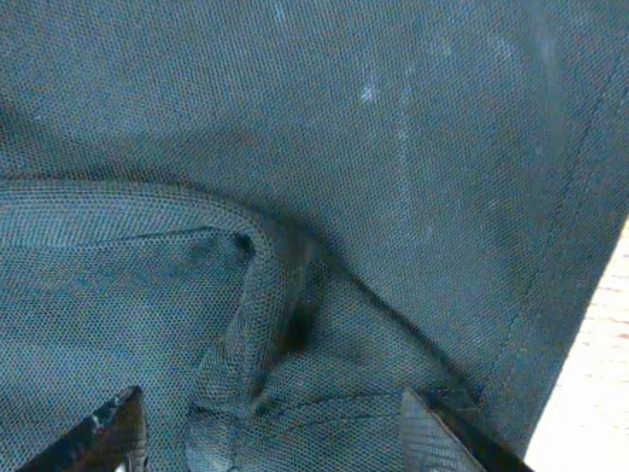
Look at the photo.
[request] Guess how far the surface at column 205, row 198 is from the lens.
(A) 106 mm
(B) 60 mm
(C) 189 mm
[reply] A
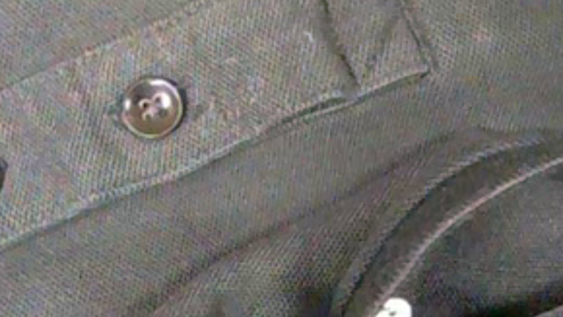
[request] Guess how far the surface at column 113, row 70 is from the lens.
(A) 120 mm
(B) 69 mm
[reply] A
